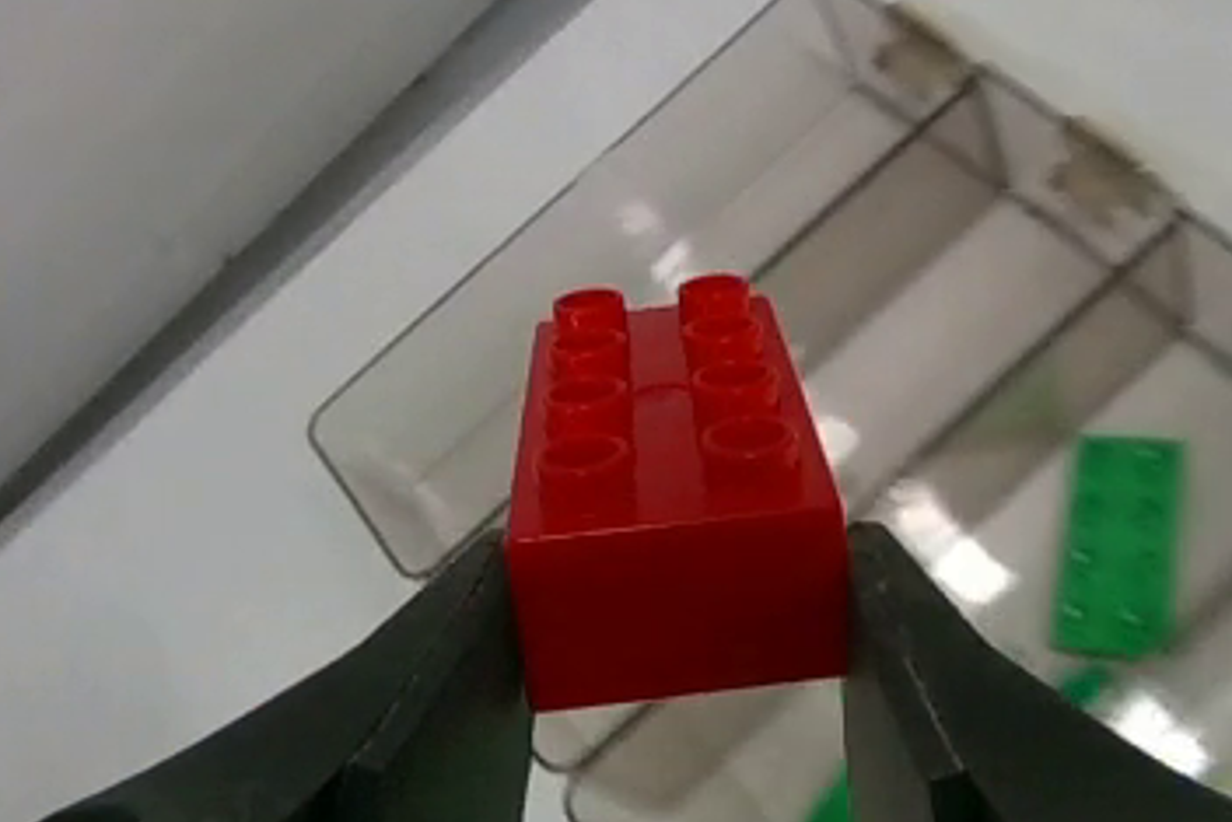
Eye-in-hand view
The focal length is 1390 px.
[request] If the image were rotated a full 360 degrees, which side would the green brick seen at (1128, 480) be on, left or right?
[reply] right
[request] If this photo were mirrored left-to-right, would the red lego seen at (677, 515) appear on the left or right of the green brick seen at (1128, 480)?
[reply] right
